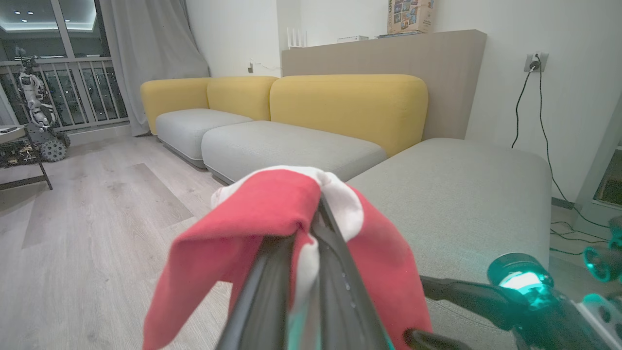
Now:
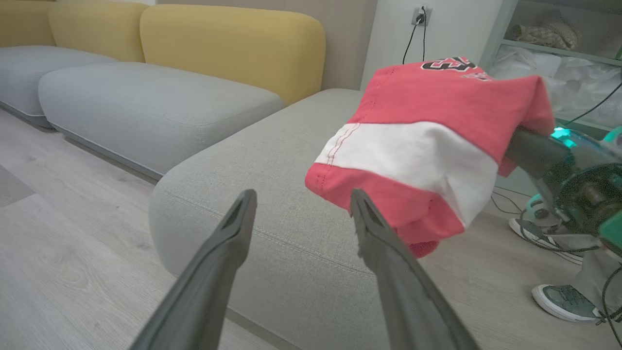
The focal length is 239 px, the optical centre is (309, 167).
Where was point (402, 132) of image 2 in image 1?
moved
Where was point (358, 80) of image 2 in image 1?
[463, 129]
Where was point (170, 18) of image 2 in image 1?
[293, 86]
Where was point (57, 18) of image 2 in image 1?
[212, 89]
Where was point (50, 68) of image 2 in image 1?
[210, 126]
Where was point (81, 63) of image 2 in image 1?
[230, 123]
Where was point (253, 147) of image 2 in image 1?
[364, 195]
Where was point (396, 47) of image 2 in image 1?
[506, 95]
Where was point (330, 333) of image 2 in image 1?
out of view
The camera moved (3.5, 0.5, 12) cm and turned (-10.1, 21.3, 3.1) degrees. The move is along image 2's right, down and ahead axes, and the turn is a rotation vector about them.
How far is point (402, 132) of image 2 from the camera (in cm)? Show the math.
Match in image 1: it moved, so can't triangulate
Estimated depth ≈ 15.2 cm
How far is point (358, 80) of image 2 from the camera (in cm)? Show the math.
Match in image 1: (463, 129)
Lens distortion: small
With the camera's turn undone = (463, 129) rotated by (10.1, -21.3, -3.1) degrees = (358, 87)
Shift in y = 87 - 80 = 7 px, too small to triangulate
Estimated depth ≈ 140.7 cm
